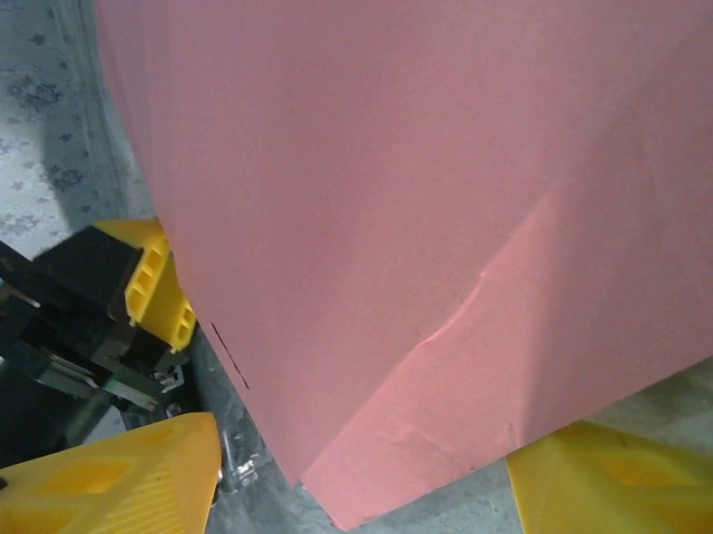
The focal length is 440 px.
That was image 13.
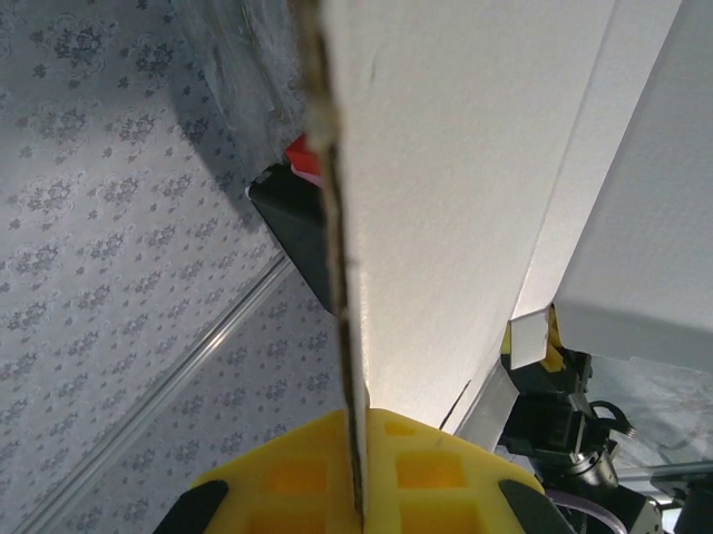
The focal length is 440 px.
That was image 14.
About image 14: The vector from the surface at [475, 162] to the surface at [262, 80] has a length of 15.9 inches.
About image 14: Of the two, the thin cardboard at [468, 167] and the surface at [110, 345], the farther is the surface at [110, 345].
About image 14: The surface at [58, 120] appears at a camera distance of 18.3 inches.
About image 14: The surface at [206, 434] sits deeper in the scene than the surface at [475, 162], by 29.1 inches.
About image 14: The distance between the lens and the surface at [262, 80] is 18.0 inches.
